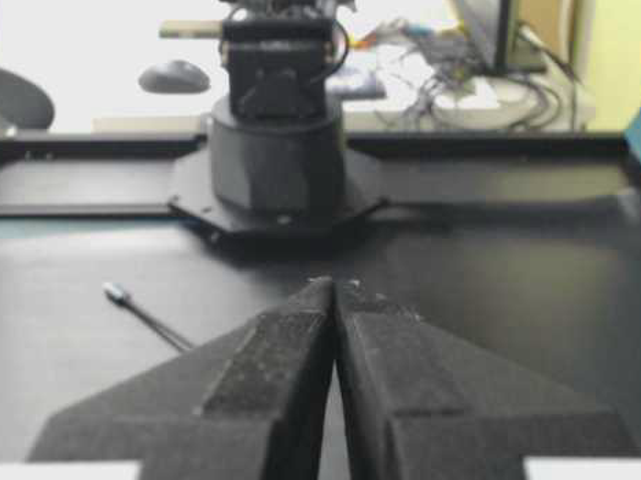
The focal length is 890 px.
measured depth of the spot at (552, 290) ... 703 mm
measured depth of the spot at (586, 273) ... 725 mm
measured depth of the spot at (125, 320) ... 658 mm
